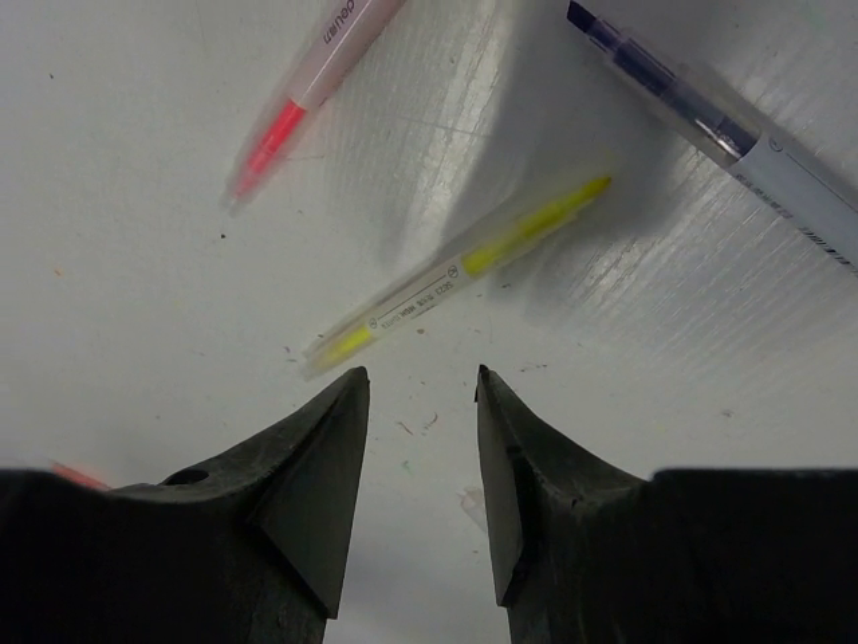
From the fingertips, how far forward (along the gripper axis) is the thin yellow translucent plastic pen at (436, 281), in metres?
0.035 m
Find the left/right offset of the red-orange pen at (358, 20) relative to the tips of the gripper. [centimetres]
Left: 1.3 cm
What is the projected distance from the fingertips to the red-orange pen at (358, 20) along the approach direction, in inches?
1.8 in
